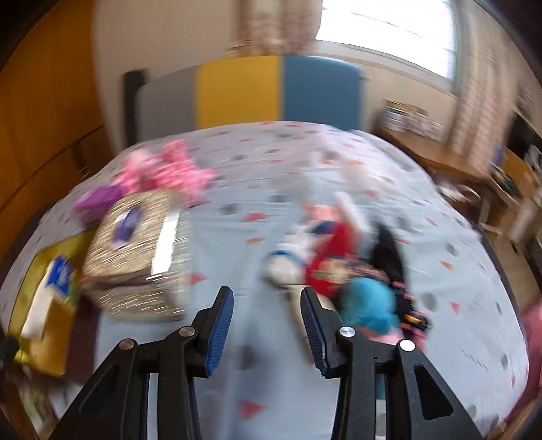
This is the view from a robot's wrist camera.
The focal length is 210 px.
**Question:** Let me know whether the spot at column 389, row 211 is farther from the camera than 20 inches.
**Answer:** No

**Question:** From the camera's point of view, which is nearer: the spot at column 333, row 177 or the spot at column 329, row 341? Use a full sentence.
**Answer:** From the camera's viewpoint, the closer of the spot at column 333, row 177 and the spot at column 329, row 341 is the spot at column 329, row 341.

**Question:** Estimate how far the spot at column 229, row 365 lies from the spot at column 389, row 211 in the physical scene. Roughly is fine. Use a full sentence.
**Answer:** Measured in 3D, the distance from the spot at column 389, row 211 to the spot at column 229, row 365 is 16 inches.

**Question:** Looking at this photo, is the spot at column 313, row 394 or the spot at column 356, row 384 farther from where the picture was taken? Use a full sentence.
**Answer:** Of the spot at column 313, row 394 and the spot at column 356, row 384, the one with the larger depth is the spot at column 313, row 394.

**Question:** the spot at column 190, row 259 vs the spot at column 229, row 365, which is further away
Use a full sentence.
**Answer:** Ranking the spot at column 190, row 259 and the spot at column 229, row 365 by depth, the farther comes out as the spot at column 190, row 259.

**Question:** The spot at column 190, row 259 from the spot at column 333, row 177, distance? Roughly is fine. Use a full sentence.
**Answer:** The Euclidean distance from the spot at column 190, row 259 to the spot at column 333, row 177 measures 14 inches.

